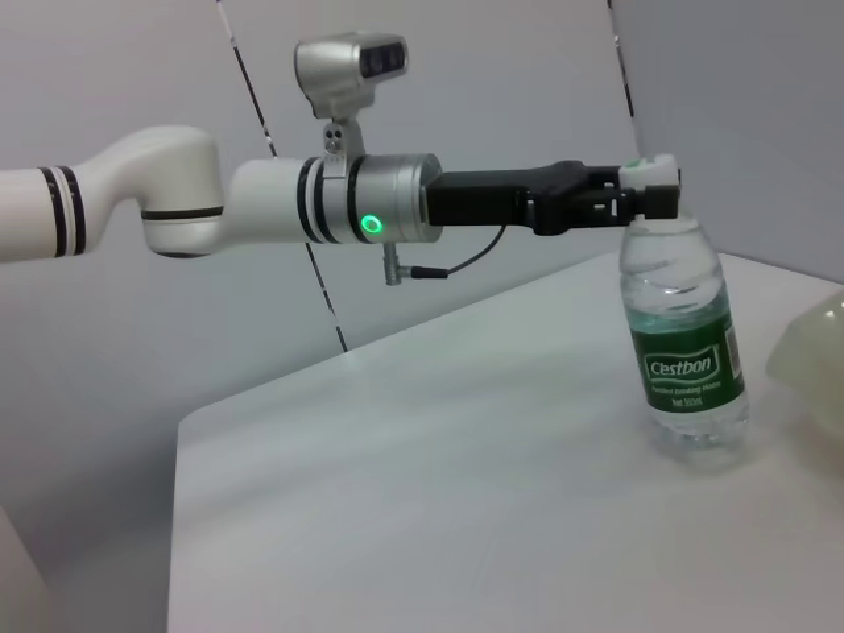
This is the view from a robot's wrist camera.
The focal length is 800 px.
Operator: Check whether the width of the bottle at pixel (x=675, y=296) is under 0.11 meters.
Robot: yes
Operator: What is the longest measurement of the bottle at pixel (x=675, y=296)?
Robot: 0.154 meters
